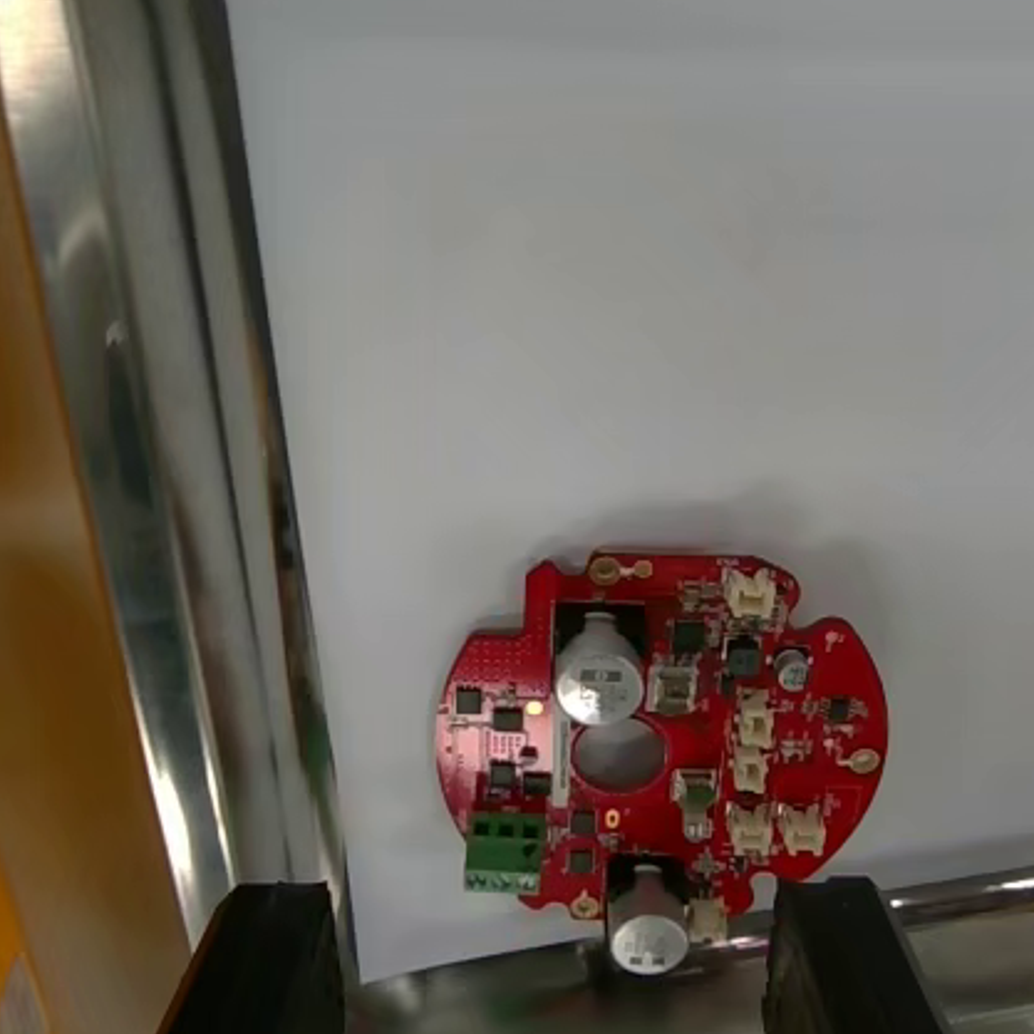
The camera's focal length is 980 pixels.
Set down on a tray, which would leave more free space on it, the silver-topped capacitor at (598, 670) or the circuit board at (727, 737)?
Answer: The silver-topped capacitor.
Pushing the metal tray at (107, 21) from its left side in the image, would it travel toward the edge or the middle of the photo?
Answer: The middle.
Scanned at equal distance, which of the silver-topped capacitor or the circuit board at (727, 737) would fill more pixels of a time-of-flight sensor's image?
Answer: The circuit board.
